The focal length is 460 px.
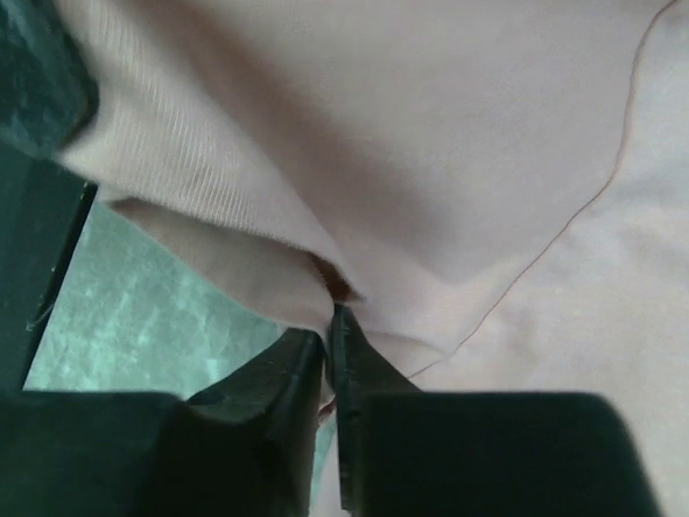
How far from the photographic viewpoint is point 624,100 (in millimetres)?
174

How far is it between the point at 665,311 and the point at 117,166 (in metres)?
0.198

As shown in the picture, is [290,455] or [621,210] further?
[621,210]

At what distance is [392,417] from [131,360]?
0.749 ft

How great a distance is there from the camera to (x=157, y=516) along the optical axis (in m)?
0.033

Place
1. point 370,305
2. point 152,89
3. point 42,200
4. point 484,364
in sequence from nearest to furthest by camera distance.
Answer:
point 152,89 → point 370,305 → point 484,364 → point 42,200

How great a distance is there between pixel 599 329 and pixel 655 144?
7.6cm

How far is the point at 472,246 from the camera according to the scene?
16.8 centimetres

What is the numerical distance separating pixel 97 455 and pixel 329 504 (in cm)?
20.3

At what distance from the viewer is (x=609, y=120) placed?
17.0 cm

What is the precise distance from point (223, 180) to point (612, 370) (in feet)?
0.583

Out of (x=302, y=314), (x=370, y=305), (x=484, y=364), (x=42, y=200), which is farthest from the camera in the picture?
(x=42, y=200)

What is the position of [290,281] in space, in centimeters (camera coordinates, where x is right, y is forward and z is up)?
(-1.5, 12.8, -0.6)

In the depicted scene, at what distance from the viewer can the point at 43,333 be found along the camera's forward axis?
239 millimetres

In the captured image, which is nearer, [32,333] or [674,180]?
[674,180]

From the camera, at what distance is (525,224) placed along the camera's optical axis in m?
0.172

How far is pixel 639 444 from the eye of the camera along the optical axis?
181 mm

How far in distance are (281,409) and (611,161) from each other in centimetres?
16.9

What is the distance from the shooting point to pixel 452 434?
32 millimetres

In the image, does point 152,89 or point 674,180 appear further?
point 674,180

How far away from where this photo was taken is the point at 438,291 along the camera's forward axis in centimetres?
17.6

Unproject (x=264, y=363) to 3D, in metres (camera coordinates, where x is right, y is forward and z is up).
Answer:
(-0.017, 0.095, -0.022)

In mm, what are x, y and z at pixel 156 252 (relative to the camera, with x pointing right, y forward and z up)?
(-93, 225, 3)
